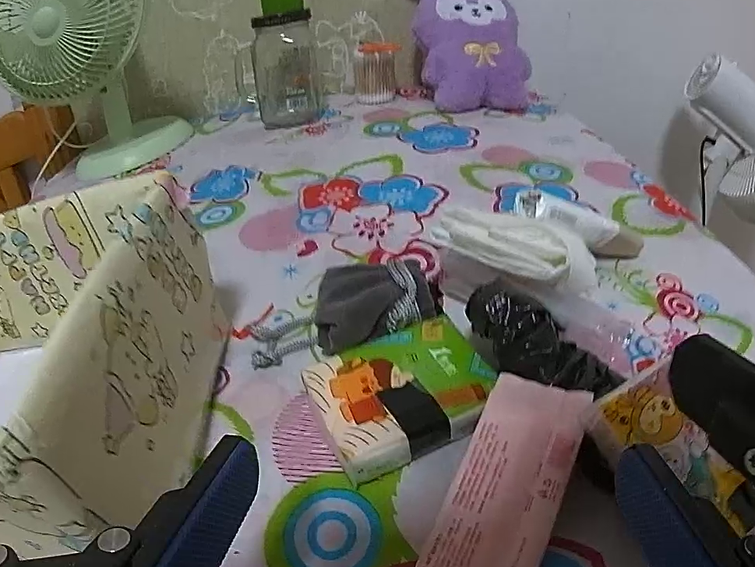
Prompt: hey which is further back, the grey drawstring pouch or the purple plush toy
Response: the purple plush toy

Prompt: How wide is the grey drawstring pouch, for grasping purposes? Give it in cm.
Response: about 5.4 cm

